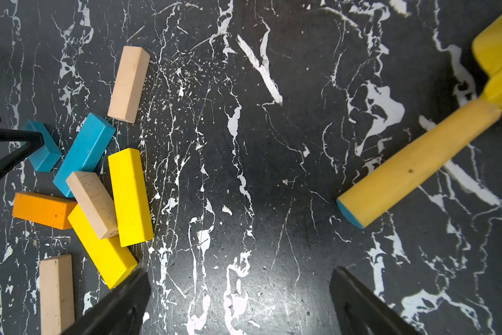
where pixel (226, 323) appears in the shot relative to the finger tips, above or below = below
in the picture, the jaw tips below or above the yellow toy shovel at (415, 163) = below
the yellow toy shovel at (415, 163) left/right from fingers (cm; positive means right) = +11.1
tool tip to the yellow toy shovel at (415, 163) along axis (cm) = 4.7
